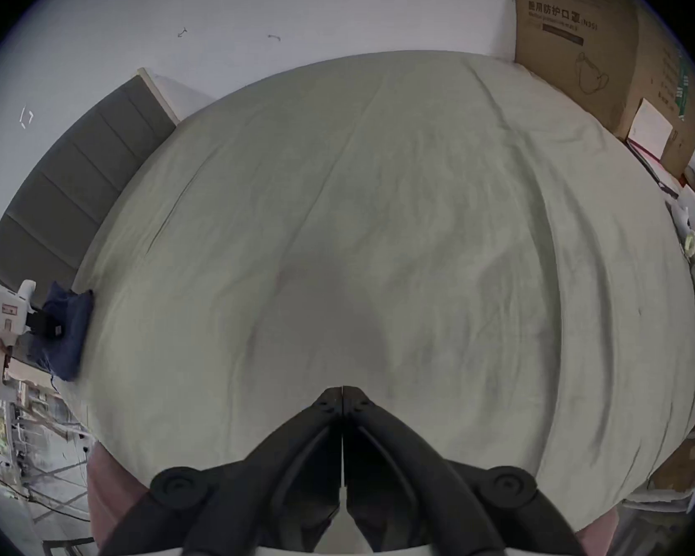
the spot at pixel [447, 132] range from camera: 24.9 cm
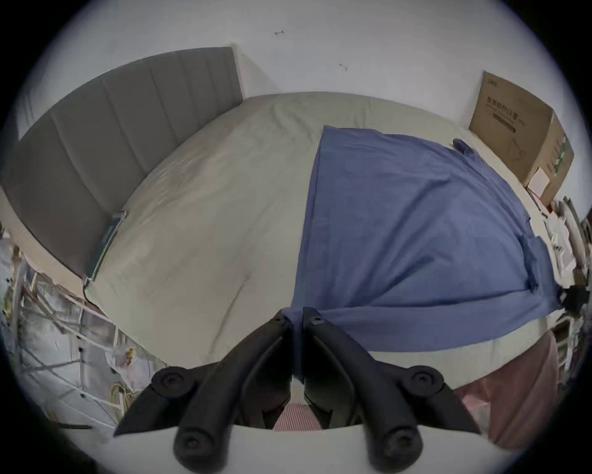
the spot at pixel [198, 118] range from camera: 49.5 cm
